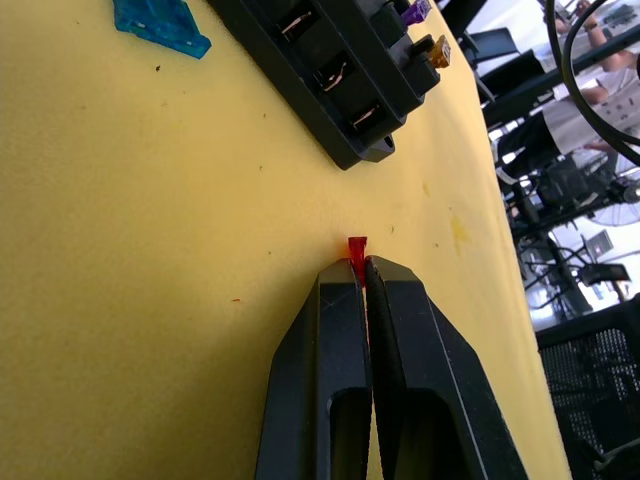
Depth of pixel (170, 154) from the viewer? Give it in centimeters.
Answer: Approximately 7.9 cm
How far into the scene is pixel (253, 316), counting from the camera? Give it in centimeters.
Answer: Approximately 7.7 cm
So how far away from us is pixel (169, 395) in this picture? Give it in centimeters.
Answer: Approximately 6.1 cm
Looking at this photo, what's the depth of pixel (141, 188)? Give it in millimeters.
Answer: Approximately 71 mm
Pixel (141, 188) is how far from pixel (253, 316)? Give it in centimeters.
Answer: Approximately 3.2 cm
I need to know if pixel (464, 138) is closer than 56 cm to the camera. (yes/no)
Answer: Yes
